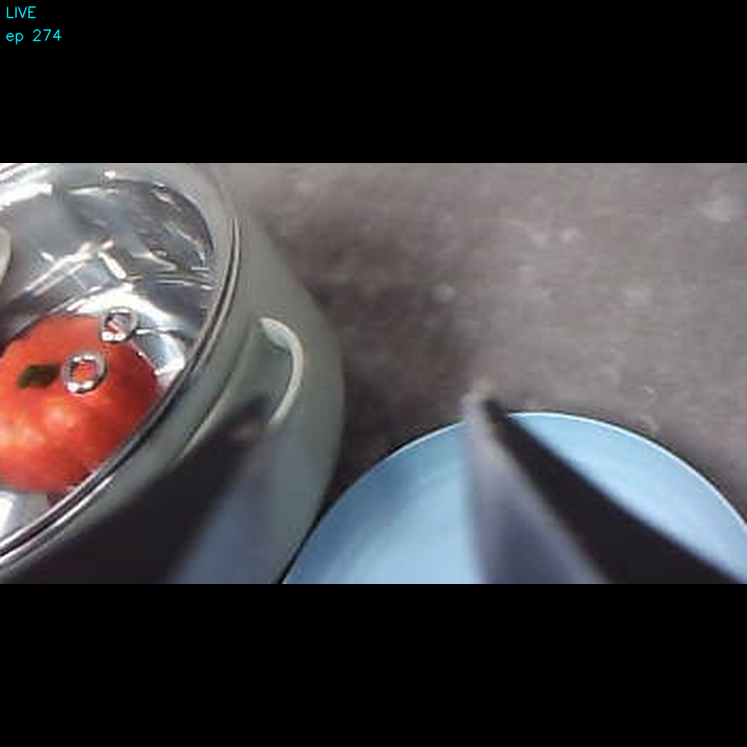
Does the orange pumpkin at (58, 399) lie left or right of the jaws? left
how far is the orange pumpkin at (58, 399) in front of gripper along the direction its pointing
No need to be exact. 24cm
